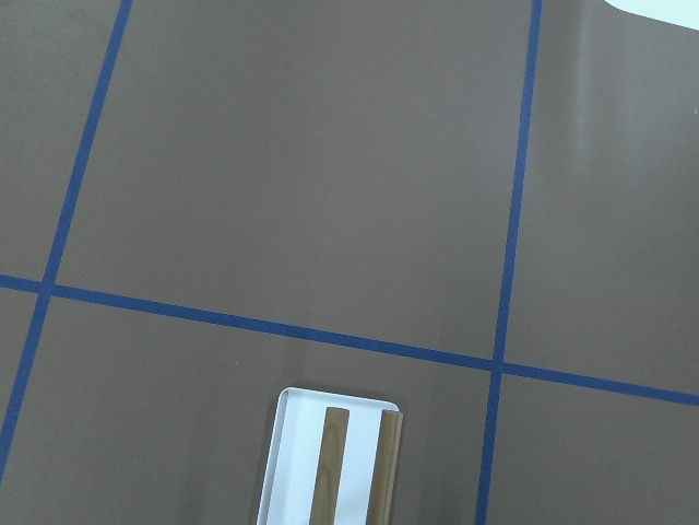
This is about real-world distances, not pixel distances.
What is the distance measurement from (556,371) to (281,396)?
256 millimetres

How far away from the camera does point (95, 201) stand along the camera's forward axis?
44.6cm

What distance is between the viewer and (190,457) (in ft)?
1.39

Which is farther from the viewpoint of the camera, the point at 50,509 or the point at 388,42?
the point at 388,42

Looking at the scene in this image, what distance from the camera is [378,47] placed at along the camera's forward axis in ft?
1.65

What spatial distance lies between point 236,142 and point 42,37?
0.20m

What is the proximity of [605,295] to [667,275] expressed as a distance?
0.07m

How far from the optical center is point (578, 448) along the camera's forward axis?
0.47 metres

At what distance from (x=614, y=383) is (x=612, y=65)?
0.33 meters

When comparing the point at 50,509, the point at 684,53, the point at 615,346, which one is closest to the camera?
the point at 50,509

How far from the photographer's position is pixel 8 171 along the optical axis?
44.0cm

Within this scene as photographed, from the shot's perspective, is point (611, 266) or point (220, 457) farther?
point (611, 266)

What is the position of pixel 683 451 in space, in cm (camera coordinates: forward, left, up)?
(47.9, -31.6, -17.6)

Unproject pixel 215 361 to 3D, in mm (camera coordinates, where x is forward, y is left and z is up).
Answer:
(438, 116, -83)

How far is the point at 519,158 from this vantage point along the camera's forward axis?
0.51 metres

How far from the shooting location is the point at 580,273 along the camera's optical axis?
49.4 cm

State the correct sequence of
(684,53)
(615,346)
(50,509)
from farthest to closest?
(684,53) → (615,346) → (50,509)

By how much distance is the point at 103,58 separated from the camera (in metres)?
0.47

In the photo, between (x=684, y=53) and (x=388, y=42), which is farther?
(x=684, y=53)

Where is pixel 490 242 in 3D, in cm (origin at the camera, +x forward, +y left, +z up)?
(48.7, -13.5, 2.2)

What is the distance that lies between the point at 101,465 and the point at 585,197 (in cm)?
50.5

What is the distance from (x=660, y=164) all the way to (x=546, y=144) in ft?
0.41

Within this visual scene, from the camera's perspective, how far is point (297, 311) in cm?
45.4
